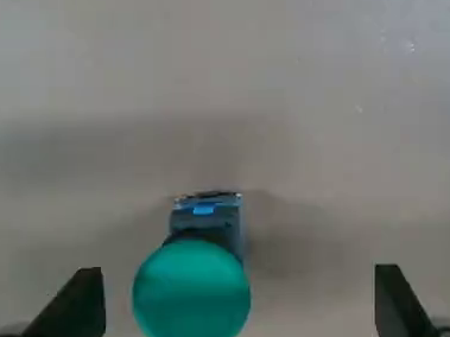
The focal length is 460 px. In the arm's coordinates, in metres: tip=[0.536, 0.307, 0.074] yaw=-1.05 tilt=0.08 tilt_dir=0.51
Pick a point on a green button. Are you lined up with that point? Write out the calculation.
Green button: at (191, 288)
Spot straight below the gripper: (243, 268)
Offset right in the image ≈ -0.017 m
Offset up in the image ≈ -0.005 m
Image right, in the arm's axes = (cos(yaw), sin(yaw)) = (cos(-1.05), sin(-1.05)) = (0.498, -0.867)
Image up, in the arm's axes = (-sin(yaw), cos(yaw)) = (0.867, 0.498)
Move = offset right * image right + offset up * image up = -0.017 * (0.498, -0.867) + (-0.005) * (0.867, 0.498) = (-0.013, 0.012) m
Target = tip + move = (0.536, 0.307) + (-0.013, 0.012) = (0.523, 0.319) m
Distance to move = sqrt((-0.013)^2 + 0.012^2) = 0.018 m
Lined up (within 0.02 m)? 0.018 < 0.02, so yes
